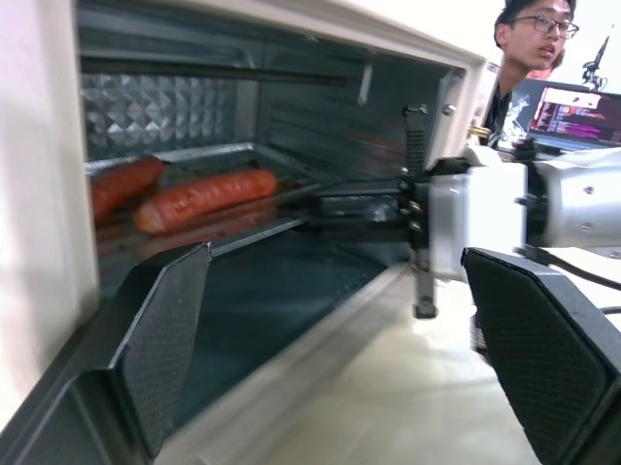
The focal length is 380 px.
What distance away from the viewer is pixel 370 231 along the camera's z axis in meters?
0.228

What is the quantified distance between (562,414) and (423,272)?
0.538ft

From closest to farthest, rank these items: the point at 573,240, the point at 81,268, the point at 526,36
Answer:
the point at 81,268, the point at 573,240, the point at 526,36

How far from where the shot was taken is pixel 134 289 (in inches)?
2.84

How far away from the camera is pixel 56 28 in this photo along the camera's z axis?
7.3 centimetres

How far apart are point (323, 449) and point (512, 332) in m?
0.146

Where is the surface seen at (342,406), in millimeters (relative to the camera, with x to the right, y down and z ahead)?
(18, 98, 215)

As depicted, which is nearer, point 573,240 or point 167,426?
point 167,426

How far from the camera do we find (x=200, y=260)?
95mm

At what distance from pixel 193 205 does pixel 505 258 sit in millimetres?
220

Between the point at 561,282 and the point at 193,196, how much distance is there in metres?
0.237

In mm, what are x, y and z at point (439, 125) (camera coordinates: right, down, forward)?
(96, -81, 284)

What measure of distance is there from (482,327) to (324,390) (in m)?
0.148

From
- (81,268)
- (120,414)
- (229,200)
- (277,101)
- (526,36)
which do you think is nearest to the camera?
(120,414)

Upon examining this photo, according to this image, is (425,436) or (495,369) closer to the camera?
(495,369)

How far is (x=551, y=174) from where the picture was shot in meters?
0.187

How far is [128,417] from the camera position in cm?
6.1

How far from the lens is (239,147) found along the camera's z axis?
0.441m

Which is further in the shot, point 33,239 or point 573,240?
point 573,240

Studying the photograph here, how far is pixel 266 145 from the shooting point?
44.2 centimetres

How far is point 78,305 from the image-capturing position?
0.265 feet

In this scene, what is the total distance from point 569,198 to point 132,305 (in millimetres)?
197

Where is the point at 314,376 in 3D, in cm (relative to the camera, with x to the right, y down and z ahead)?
(0.3, 8.4, 22.5)
